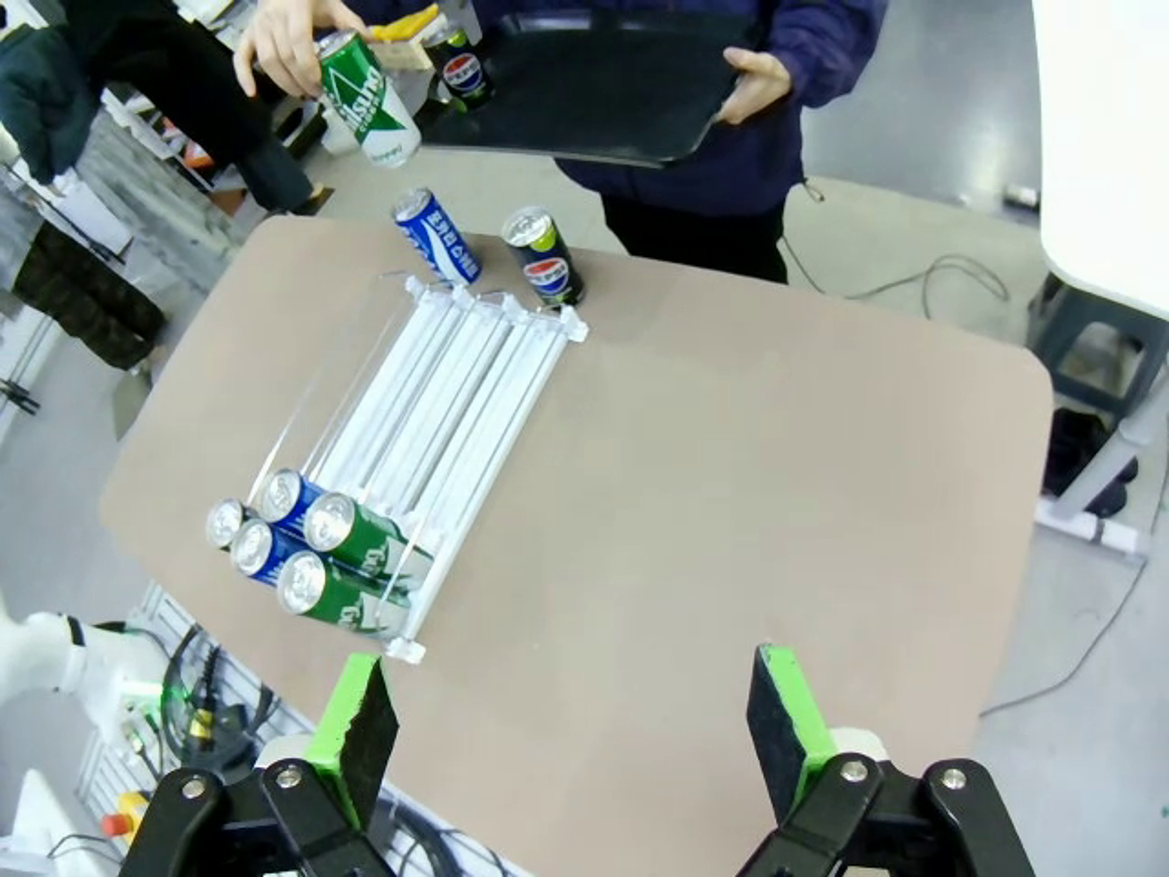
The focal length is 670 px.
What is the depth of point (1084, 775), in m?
1.00
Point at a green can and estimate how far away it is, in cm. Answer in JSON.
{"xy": [362, 539], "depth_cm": 52.2}
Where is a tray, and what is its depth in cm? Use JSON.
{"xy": [578, 95], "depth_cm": 65.2}
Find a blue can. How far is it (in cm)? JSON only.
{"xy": [421, 214], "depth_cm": 66.3}
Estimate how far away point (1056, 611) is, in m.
1.17
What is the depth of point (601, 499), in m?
0.60
